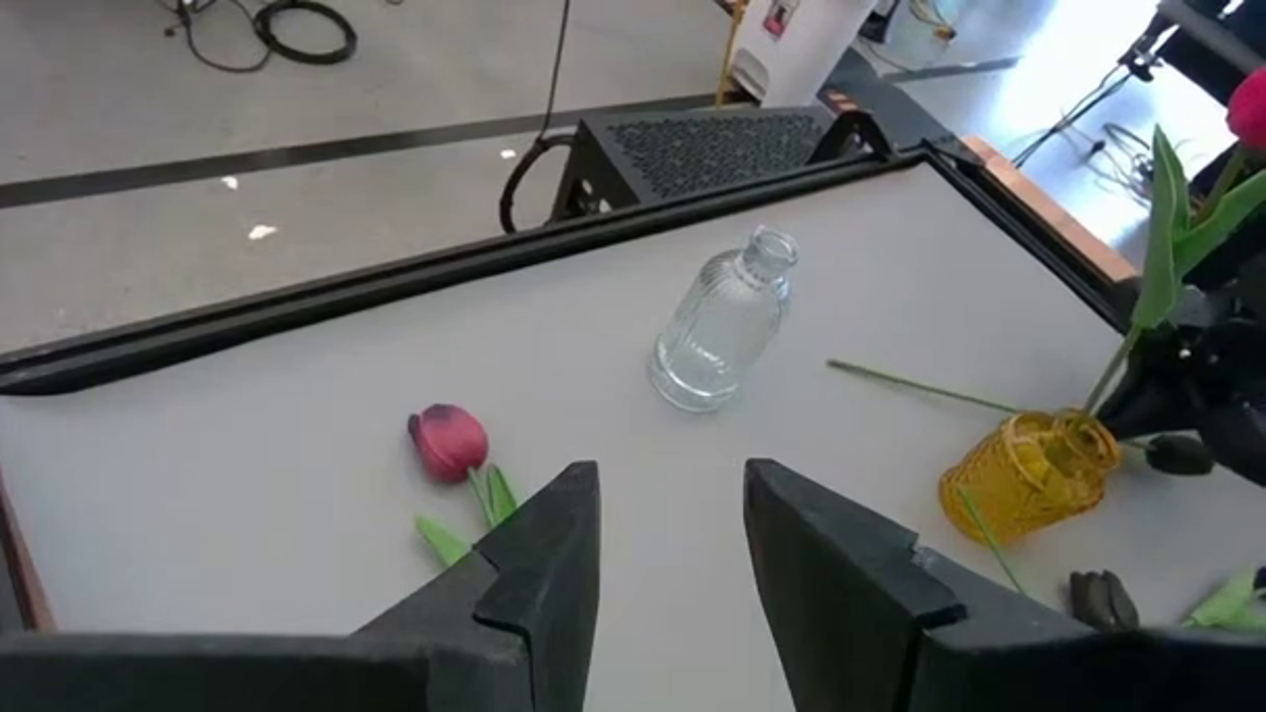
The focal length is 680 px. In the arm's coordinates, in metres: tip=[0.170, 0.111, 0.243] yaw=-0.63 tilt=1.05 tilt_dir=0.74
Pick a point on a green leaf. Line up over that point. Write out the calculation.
Green leaf: pixel (1162, 284)
Going straight down, the gripper lands: below the picture
Gap right in the picture ≈ 0.291 m
Gap up in the picture ≈ 0.185 m
Picture right, in the arm's axes = (cos(yaw), sin(yaw)) = (cos(-0.63), sin(-0.63)) = (0.808, -0.589)
Picture up, in the arm's axes = (-sin(yaw), cos(yaw)) = (0.589, 0.808)
Move = gap right · picture right + gap up · picture up = 0.291 · (0.808, -0.589) + 0.185 · (0.589, 0.808) = (0.344, -0.022) m
New position = tip + move = (0.170, 0.111) + (0.344, -0.022) = (0.514, 0.089) m
Distance to move = √(0.344² + (-0.022)²) = 0.345 m
Already lined up (within 0.02 m)? 0.345 ≥ 0.02, so no
